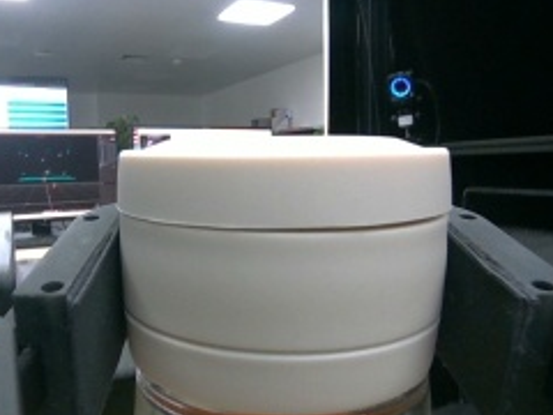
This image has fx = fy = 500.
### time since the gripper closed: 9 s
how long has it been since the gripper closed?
9 seconds

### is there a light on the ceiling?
yes, there is

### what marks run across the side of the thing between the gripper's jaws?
thin horizontal grooves run around it.

### Depth to the white-lidded jar @ (282, 270), please.
Estimated at 0.07 m.

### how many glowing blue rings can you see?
there's just one glowing blue ring.

### the depth at the spot at pixel (176, 95)?
Roughly 6.53 m.

### What distance is the spot at pixel (282, 8) from the camera at?
Somewhere near 4.39 m.

